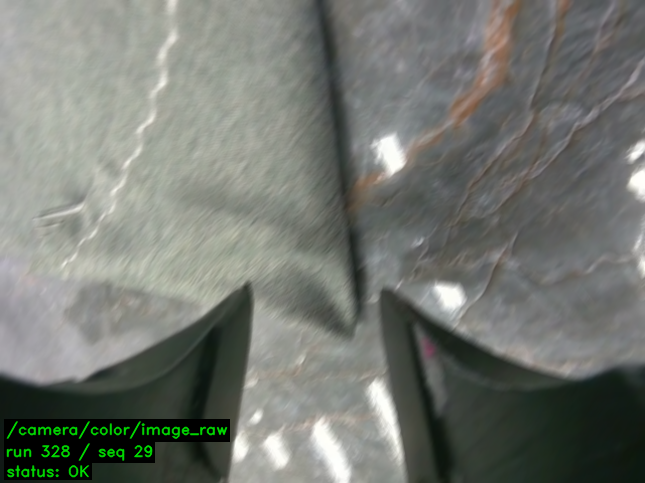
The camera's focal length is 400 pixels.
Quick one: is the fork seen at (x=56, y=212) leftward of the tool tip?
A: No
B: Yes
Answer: B: Yes
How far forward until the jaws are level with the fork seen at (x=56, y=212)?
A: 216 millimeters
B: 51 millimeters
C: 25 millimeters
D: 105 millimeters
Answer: D: 105 millimeters
